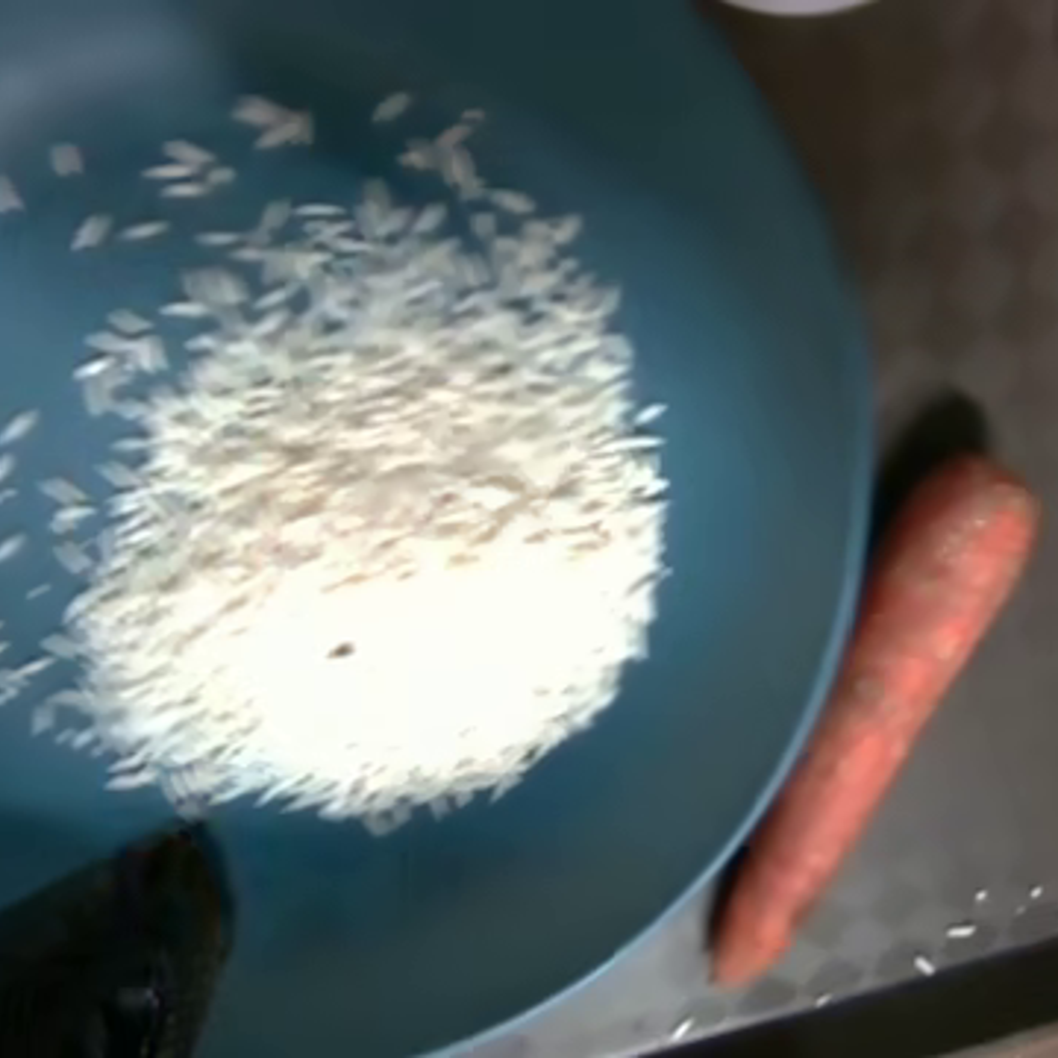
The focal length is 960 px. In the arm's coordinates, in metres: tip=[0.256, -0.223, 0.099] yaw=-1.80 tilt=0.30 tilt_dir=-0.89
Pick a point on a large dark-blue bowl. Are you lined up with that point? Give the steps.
Large dark-blue bowl: at (603, 177)
Where the gripper would land: (573, 594)
Error right in the picture ≈ 0.006 m
Error up in the picture ≈ 0.077 m
Picture right, in the arm's axes = (cos(yaw), sin(yaw)) = (cos(-1.80), sin(-1.80)) = (-0.227, -0.974)
Picture up, in the arm's axes = (-sin(yaw), cos(yaw)) = (0.974, -0.227)
Move = error right × picture right + error up × picture up = 0.006 × (-0.227, -0.974) + 0.077 × (0.974, -0.227) = (0.074, -0.023) m
Goal = tip + move = (0.256, -0.223) + (0.074, -0.023) = (0.330, -0.246) m
Distance to move = √(0.074² + (-0.023)²) = 0.077 m
Lined up (within 0.02 m)? 0.077 ≥ 0.02, so no
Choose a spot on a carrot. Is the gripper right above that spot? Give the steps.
Carrot: at (880, 706)
Where the gripper would land: (573, 594)
Error right in the picture ≈ 0.059 m
Error up in the picture ≈ -0.021 m
Picture right, in the arm's axes = (cos(yaw), sin(yaw)) = (cos(-1.80), sin(-1.80)) = (-0.227, -0.974)
Picture up, in the arm's axes = (-sin(yaw), cos(yaw)) = (0.974, -0.227)
Move = error right × picture right + error up × picture up = 0.059 × (-0.227, -0.974) + (-0.021) × (0.974, -0.227) = (-0.034, -0.053) m
Goal = tip + move = (0.256, -0.223) + (-0.034, -0.053) = (0.222, -0.276) m
Distance to move = √((-0.034)² + (-0.053)²) = 0.063 m
Lined up (within 0.02 m)? 0.063 ≥ 0.02, so no
